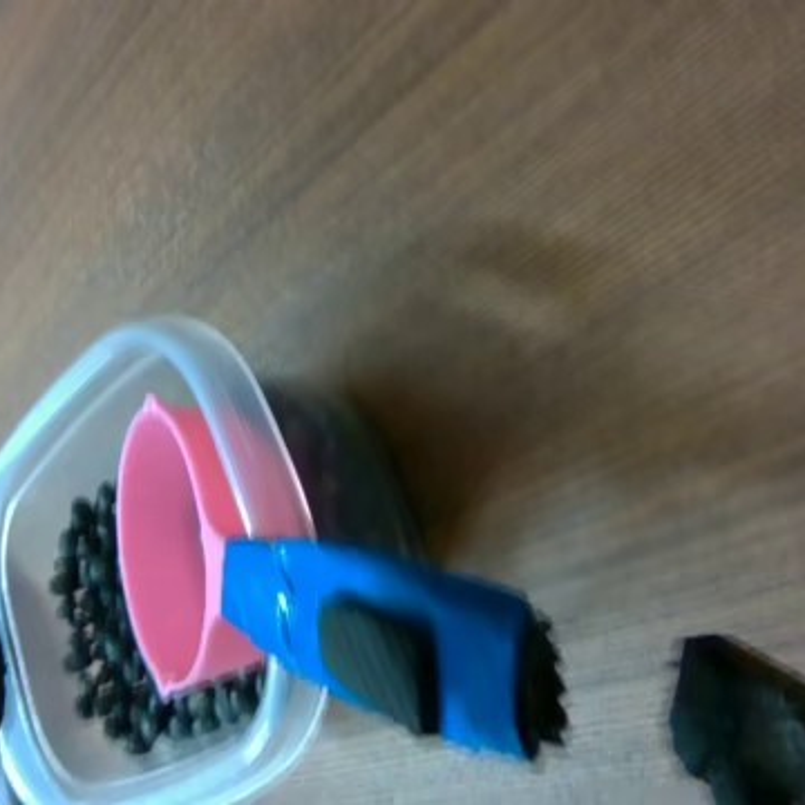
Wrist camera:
Sighting down the gripper, is the pink plastic measuring scoop within 4 cm of that line? Answer yes or no.
Answer:
No
how far away is the pink plastic measuring scoop from the camera in this shot
Report lengths in cm.
Answer:
21.6 cm
